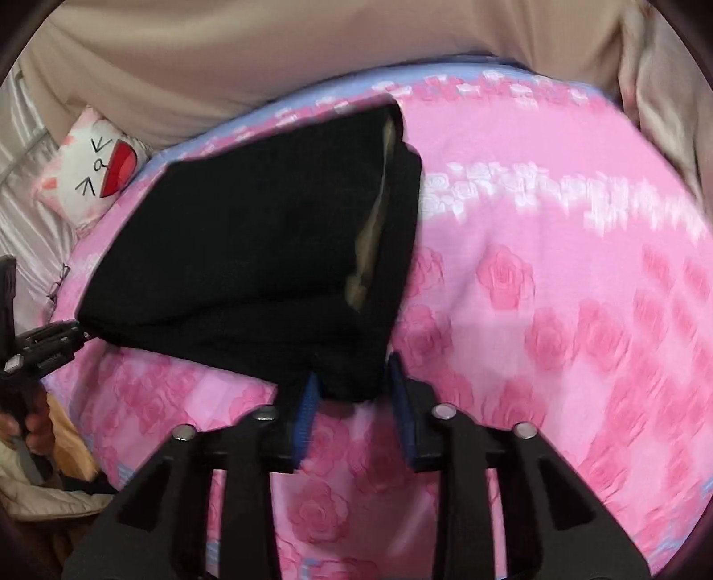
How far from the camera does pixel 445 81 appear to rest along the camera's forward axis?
0.325 m

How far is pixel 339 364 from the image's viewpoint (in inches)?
4.29

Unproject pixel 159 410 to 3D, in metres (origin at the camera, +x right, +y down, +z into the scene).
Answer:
(-0.132, 0.081, 0.137)

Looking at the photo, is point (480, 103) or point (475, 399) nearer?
point (475, 399)

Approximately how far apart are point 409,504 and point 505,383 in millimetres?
67

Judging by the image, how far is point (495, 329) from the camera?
0.119m

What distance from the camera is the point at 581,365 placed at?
0.095 meters

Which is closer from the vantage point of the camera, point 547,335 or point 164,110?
point 547,335

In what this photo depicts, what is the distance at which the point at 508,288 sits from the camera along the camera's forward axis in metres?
0.129

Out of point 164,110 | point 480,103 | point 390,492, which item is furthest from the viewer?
point 164,110

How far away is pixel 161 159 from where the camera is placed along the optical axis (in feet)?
1.958

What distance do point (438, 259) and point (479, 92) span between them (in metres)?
0.325

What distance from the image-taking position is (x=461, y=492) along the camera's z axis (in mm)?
46

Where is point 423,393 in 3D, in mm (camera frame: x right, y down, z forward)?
(23, 35, 88)

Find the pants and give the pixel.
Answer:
(249, 258)

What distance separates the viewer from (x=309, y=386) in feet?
0.316

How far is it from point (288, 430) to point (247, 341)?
0.063 meters

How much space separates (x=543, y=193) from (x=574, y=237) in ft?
0.146
